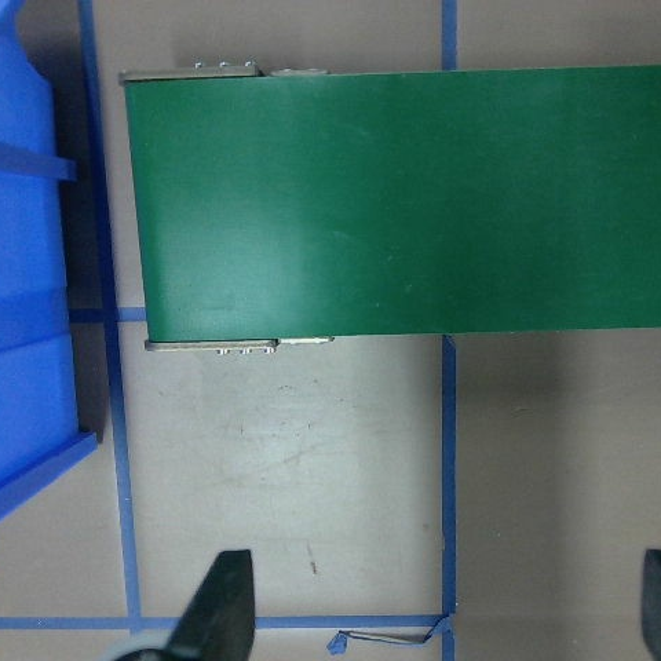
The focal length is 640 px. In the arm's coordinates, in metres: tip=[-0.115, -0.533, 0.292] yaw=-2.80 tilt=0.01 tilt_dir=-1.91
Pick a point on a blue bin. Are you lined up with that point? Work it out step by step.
Blue bin: pixel (22, 439)
Going straight down, the gripper lands at: (423, 368)
Offset right in the image ≈ -0.247 m
Offset up in the image ≈ -0.028 m
Image right, in the arm's axes = (cos(yaw), sin(yaw)) = (cos(-2.80), sin(-2.80)) = (-0.942, -0.335)
Image up, in the arm's axes = (-sin(yaw), cos(yaw)) = (0.335, -0.942)
Move = offset right × image right + offset up × image up = -0.247 × (-0.942, -0.335) + (-0.028) × (0.335, -0.942) = (0.223, 0.109) m
Goal = tip + move = (-0.115, -0.533) + (0.223, 0.109) = (0.108, -0.424) m
Length of the move = √(0.223² + 0.109²) = 0.248 m
Lined up (within 0.02 m)? 0.248 ≥ 0.02, so no
